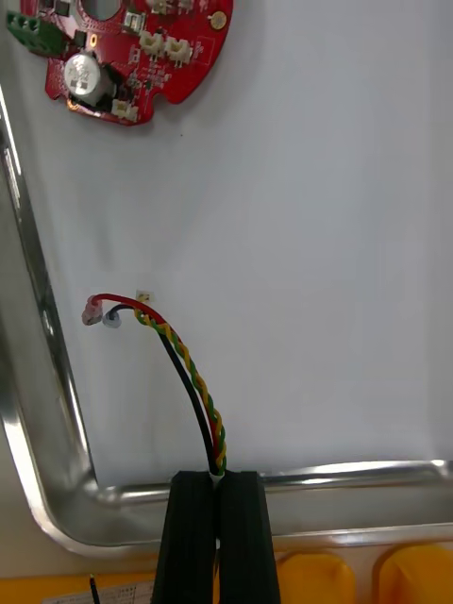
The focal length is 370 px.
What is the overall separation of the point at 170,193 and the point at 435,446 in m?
0.194

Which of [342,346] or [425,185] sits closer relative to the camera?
[425,185]

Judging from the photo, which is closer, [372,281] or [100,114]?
[100,114]

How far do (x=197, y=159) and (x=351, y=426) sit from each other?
15.9cm

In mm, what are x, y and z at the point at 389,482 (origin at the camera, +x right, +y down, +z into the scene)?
(93, 99, 201)

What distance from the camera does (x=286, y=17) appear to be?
0.153 m

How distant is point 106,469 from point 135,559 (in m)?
0.049

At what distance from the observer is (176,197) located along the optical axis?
174mm

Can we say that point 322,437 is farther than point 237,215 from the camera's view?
Yes

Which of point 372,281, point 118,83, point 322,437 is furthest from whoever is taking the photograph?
point 322,437

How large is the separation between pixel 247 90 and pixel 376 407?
0.169 m

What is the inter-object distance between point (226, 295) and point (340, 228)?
0.062m

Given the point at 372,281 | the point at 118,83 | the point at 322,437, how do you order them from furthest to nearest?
1. the point at 322,437
2. the point at 372,281
3. the point at 118,83

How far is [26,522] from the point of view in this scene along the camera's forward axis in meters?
0.230

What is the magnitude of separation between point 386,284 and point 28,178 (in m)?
0.178

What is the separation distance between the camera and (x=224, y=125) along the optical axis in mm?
165

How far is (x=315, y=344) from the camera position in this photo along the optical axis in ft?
0.624

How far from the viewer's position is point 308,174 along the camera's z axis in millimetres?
169

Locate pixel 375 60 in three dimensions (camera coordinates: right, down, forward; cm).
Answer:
(6.6, -10.2, 15.6)

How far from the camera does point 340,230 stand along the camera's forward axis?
0.574 feet

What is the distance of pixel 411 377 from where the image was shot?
0.632 ft

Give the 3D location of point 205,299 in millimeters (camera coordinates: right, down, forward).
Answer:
(-7, -1, 186)

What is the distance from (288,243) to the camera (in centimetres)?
17.8
